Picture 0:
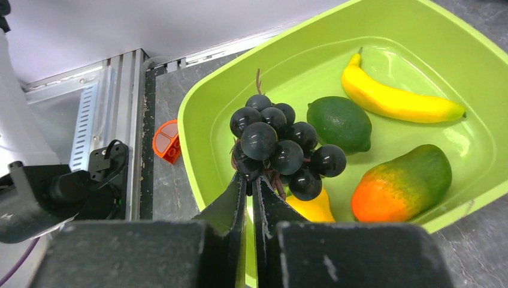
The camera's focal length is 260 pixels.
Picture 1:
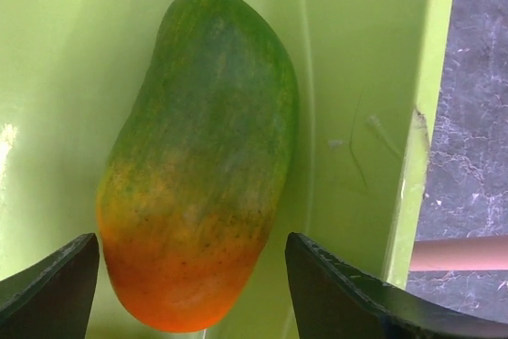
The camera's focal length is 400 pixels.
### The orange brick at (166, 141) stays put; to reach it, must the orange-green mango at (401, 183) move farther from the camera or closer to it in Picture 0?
Farther.

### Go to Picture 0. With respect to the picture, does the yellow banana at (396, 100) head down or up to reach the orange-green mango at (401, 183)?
Down.

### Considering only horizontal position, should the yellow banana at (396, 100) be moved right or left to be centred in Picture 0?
Left.

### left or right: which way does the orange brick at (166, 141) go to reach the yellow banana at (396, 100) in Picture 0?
Right.

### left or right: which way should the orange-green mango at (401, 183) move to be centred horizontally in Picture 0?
Left.

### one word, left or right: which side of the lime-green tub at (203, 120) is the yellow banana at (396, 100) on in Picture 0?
Right.

